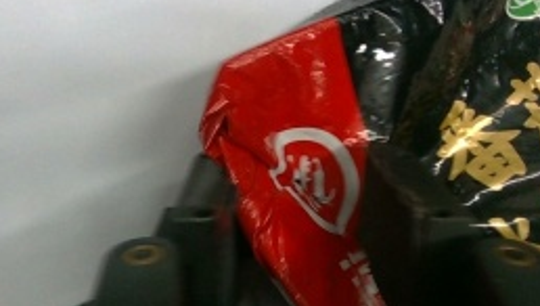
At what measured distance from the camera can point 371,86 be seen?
10.2 cm

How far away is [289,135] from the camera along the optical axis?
0.279 ft

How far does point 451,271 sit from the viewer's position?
0.227 feet

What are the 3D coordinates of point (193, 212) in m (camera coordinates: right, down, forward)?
(-0.012, 0.009, 0.071)

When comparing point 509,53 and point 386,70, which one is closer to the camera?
point 386,70

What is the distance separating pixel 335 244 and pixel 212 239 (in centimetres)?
2.5

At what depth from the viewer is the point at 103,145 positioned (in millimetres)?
109

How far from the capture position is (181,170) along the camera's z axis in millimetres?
111

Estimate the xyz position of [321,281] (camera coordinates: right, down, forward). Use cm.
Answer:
(0.9, 2.2, 7.8)

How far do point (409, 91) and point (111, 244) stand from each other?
3.03 inches

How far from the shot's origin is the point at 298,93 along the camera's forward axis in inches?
3.33

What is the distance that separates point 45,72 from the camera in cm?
11.3

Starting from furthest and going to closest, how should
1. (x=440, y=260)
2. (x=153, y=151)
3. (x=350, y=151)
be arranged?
(x=153, y=151)
(x=350, y=151)
(x=440, y=260)

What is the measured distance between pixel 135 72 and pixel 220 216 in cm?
6.3

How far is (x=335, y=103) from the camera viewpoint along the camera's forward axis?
0.312 ft

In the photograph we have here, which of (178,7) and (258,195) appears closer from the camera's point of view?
(258,195)

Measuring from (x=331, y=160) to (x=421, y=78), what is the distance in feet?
0.119

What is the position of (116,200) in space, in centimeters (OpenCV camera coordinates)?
(-3.6, 1.1, 10.5)

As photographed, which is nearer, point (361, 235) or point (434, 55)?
point (361, 235)

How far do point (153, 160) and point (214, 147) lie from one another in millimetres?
35

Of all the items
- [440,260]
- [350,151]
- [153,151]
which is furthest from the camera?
[153,151]

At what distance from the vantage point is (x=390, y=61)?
0.103 metres

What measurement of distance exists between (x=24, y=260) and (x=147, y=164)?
0.034 m
